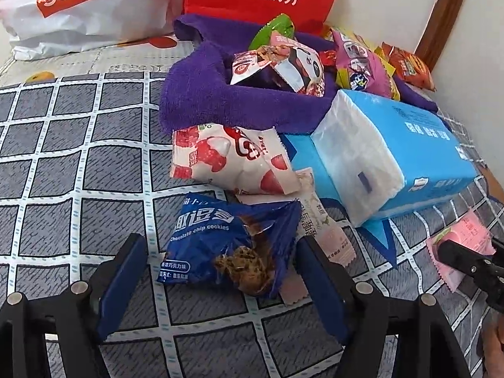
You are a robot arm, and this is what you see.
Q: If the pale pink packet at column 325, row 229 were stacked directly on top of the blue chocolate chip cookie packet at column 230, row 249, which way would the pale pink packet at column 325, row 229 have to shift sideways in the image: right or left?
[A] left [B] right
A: A
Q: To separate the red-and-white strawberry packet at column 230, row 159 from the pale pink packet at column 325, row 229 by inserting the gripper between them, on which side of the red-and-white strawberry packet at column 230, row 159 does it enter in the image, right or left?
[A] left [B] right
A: B
